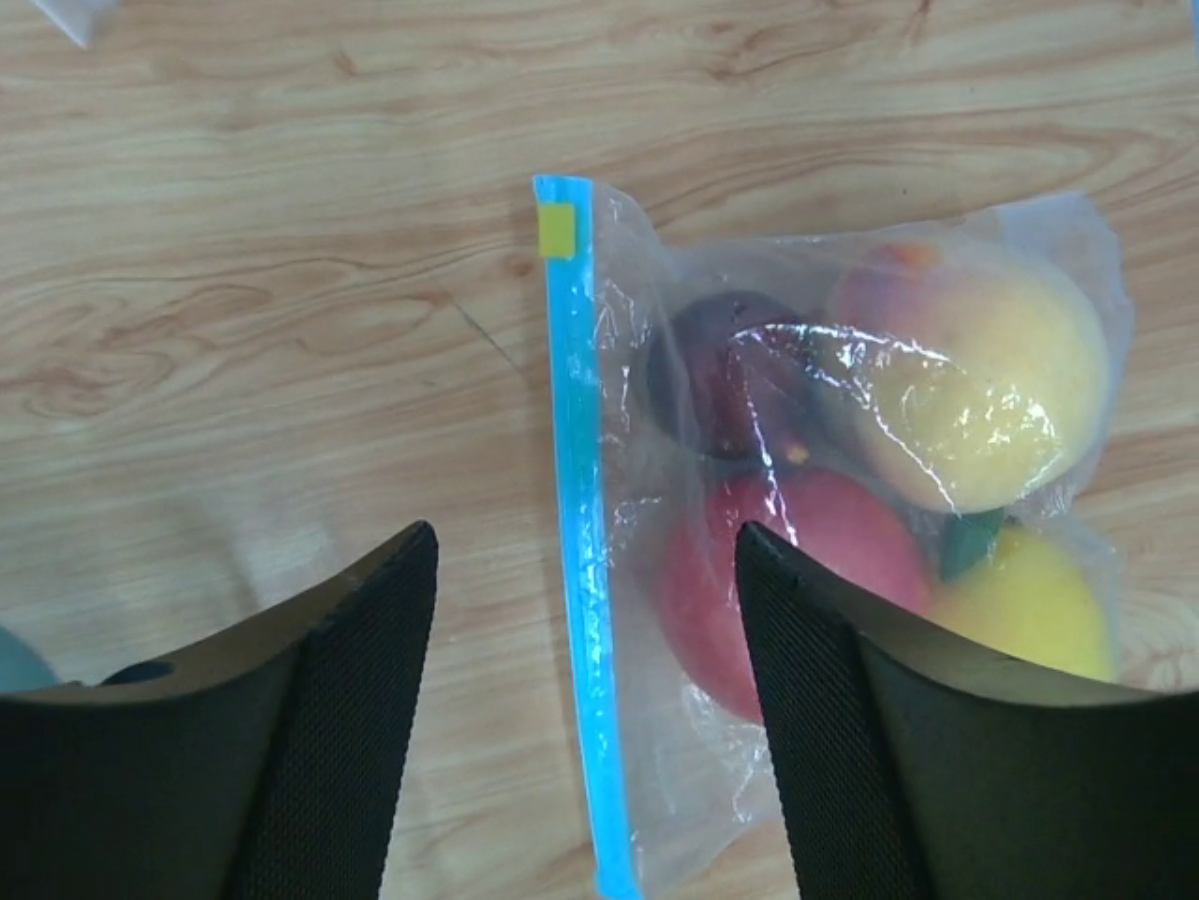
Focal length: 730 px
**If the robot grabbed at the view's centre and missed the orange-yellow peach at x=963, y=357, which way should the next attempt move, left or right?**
right

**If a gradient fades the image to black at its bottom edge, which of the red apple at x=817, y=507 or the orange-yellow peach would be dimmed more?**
the red apple

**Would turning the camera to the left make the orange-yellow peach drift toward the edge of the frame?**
yes

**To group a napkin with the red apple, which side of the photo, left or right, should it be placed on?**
right

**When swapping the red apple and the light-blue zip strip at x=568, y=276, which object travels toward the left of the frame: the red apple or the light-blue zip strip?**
the red apple

